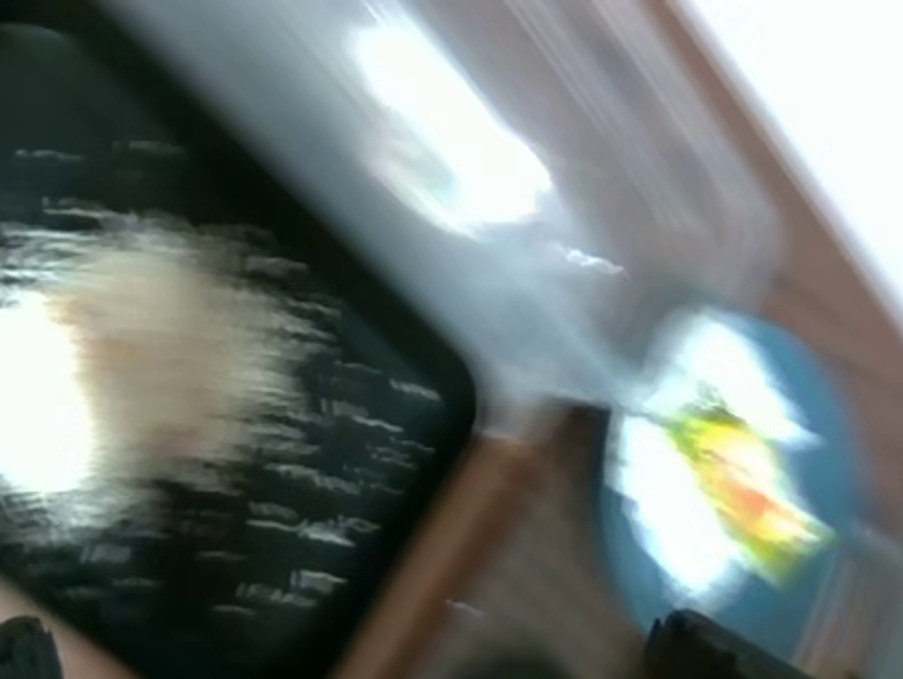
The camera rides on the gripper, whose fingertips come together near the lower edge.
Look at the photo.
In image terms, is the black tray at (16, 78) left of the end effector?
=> yes
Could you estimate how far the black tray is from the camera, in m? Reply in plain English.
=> The depth is 0.279 m.
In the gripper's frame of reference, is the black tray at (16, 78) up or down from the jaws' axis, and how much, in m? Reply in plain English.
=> Move the gripper 0.062 m up.
